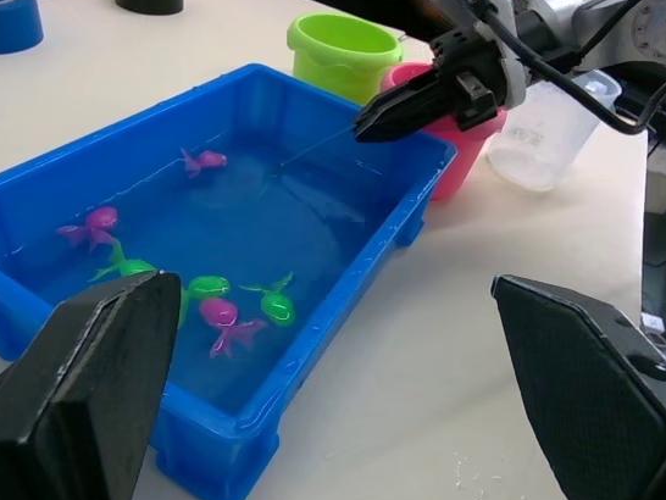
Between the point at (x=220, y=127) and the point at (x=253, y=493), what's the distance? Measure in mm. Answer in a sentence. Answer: Measured point to point, the point at (x=220, y=127) and the point at (x=253, y=493) are 279 mm apart.
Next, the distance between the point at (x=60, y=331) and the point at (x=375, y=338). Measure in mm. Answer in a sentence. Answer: Taking depth into account, the point at (x=60, y=331) and the point at (x=375, y=338) are 243 mm apart.
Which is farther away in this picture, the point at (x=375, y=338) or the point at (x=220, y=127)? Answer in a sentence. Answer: Between the point at (x=375, y=338) and the point at (x=220, y=127), the object deeper in the scene is the point at (x=220, y=127).
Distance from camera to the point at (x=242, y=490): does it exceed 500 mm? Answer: No.
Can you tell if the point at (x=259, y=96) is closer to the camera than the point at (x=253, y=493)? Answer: No.
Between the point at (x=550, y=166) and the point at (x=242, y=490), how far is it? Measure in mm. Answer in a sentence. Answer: The direct distance between the point at (x=242, y=490) and the point at (x=550, y=166) works out to 415 mm.
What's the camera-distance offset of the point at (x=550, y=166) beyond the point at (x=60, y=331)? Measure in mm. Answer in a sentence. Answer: The difference in camera distance, the point at (x=550, y=166) minus the point at (x=60, y=331), is 409 mm.
